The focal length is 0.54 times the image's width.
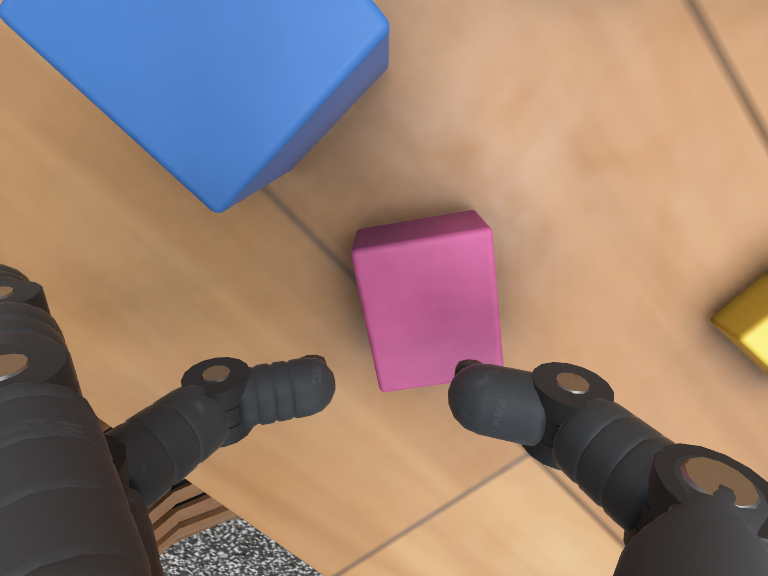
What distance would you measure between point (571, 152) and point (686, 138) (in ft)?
0.13

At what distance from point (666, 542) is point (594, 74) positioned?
0.13 metres

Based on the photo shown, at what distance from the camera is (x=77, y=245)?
16.4cm

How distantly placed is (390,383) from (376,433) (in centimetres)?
5.5

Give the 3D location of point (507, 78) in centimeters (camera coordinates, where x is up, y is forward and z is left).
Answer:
(6.9, 14.1, -4.0)

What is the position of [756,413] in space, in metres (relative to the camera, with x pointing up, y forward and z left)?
(-0.056, 0.191, -0.165)

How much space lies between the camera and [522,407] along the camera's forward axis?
105mm

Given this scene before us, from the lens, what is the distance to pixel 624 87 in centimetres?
14.2

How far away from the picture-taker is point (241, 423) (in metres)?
0.11

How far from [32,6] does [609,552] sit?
11.79 inches

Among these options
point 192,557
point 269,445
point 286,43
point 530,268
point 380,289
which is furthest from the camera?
point 192,557

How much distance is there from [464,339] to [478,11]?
104mm

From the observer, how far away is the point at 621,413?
0.319 ft

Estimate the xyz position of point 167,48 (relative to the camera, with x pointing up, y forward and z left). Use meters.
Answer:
(0.043, 0.077, 0.039)

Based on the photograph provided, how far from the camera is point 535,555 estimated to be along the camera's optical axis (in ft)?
0.74

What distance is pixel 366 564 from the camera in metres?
0.23

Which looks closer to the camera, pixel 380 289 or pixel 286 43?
pixel 286 43

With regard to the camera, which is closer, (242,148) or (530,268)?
(242,148)

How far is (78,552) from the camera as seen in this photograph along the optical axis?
1.64 inches

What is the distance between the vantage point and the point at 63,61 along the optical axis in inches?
3.05

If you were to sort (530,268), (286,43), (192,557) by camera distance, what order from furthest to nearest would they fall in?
(192,557) → (530,268) → (286,43)

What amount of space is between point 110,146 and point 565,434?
0.17 m
